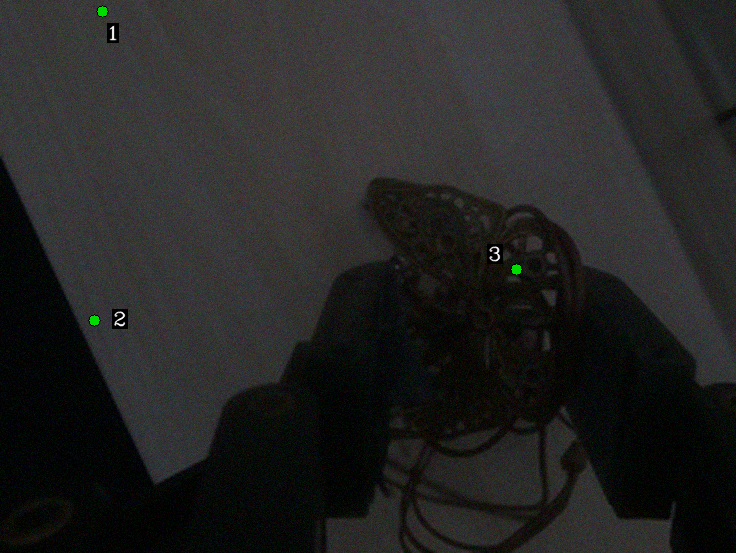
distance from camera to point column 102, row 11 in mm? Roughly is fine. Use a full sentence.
Seen from the camera, point column 102, row 11 lies at a depth of 147mm.
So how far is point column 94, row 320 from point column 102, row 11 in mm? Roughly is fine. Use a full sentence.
Measured point to point, point column 94, row 320 and point column 102, row 11 are 76mm apart.
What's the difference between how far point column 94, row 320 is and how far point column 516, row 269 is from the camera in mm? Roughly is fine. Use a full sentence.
Compared with point column 516, row 269, point column 94, row 320 is farther from the lens by 52mm.
